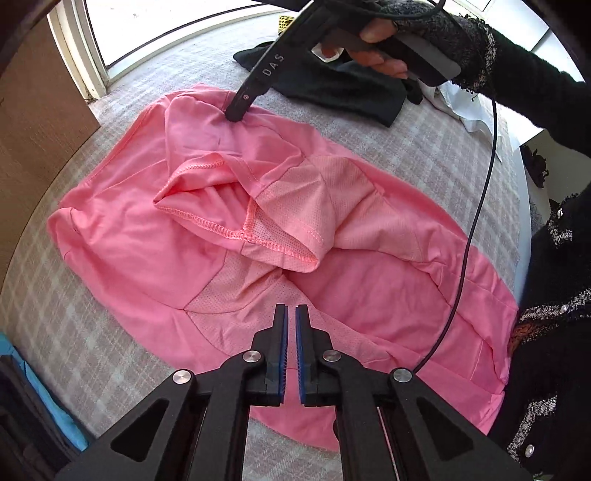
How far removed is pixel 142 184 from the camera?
0.173 metres

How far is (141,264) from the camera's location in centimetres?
15.4

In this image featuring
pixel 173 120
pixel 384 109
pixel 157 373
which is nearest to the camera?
pixel 157 373

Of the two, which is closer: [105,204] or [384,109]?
[105,204]

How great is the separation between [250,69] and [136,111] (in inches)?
6.31

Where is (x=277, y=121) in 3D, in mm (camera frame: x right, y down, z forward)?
(-15, -128, 201)

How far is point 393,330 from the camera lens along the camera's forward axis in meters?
0.175

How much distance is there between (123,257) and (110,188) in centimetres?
8.0

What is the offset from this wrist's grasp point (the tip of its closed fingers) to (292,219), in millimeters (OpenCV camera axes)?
(1, -58, 37)

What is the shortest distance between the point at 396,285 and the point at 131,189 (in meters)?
0.262

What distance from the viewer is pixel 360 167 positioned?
0.659 feet

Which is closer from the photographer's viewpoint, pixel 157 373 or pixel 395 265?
pixel 157 373

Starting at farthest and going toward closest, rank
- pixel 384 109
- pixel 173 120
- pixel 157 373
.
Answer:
pixel 384 109 → pixel 173 120 → pixel 157 373

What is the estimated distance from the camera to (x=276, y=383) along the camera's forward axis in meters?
0.066

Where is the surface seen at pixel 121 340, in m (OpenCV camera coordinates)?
(-0.148, 0.078, 0.143)

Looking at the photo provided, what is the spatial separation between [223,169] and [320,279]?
114 mm

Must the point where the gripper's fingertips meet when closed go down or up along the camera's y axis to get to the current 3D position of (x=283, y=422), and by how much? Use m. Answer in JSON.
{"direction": "down", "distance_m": 0.104}

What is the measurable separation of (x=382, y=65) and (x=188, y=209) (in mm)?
197

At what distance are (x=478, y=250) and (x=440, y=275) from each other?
8.9 cm

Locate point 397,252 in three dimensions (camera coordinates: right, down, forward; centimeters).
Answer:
(9.5, 0.2, 19.0)

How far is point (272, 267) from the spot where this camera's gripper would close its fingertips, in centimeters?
4.5

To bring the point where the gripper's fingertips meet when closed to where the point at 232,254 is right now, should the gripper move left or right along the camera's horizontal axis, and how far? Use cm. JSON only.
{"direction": "left", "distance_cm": 4.4}

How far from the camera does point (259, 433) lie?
0.467ft

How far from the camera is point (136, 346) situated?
14.5 cm

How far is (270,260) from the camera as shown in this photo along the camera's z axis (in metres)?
0.160

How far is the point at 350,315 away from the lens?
0.565 ft

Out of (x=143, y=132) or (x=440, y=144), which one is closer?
(x=143, y=132)
